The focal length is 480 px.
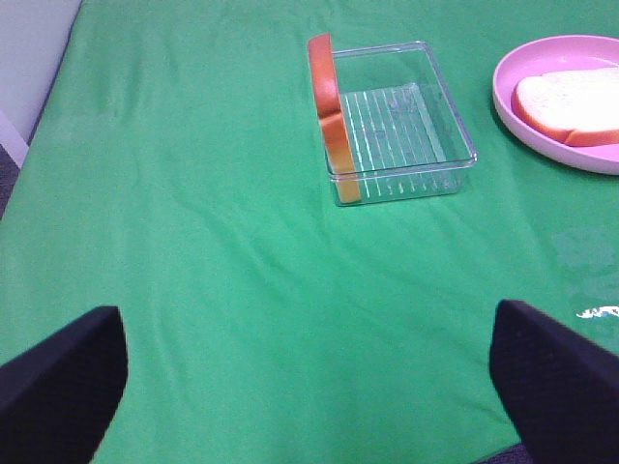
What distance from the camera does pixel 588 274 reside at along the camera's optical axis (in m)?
0.397

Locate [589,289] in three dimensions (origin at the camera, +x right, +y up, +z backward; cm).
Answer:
(22.7, -6.3, -38.9)

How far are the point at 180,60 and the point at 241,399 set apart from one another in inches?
17.96

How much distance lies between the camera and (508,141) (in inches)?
19.63

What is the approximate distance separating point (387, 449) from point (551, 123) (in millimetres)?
345

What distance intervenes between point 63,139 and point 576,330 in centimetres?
54.4

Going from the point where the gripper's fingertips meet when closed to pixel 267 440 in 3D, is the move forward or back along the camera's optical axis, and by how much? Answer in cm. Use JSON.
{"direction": "forward", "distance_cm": 21.3}

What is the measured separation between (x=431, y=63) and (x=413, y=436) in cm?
36.7

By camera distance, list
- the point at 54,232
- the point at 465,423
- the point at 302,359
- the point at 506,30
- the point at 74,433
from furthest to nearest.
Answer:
the point at 506,30, the point at 54,232, the point at 302,359, the point at 465,423, the point at 74,433

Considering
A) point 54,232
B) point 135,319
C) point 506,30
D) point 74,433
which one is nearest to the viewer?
point 74,433

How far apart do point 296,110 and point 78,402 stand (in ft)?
1.588

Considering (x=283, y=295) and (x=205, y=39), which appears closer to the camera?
(x=283, y=295)

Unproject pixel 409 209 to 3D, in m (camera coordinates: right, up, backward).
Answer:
(0.097, 0.002, -0.452)

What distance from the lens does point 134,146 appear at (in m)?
0.534

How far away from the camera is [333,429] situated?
0.335 metres

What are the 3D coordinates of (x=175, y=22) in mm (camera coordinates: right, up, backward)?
(-191, 273, -696)

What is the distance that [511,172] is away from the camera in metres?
0.472

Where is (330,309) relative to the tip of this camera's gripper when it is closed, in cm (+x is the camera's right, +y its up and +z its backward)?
(1.9, -4.9, -27.1)

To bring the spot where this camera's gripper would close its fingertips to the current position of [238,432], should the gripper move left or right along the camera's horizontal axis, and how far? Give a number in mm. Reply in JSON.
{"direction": "left", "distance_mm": 49}

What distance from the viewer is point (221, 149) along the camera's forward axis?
0.522m

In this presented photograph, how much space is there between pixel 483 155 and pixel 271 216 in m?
0.225

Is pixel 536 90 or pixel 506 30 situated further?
pixel 506 30

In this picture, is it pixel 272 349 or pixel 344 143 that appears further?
pixel 344 143

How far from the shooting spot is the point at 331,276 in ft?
1.348

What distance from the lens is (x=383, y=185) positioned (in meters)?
0.436

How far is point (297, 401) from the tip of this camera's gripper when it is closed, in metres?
0.252

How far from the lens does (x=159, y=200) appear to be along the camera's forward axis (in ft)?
1.576
